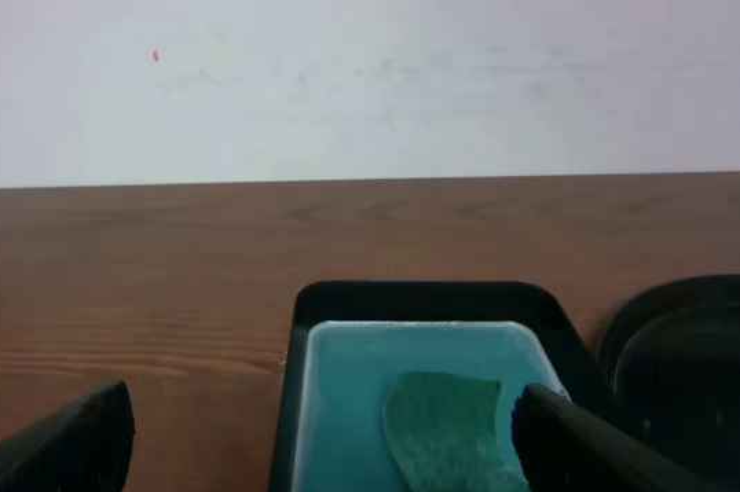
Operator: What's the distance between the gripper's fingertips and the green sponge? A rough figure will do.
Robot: approximately 18 centimeters
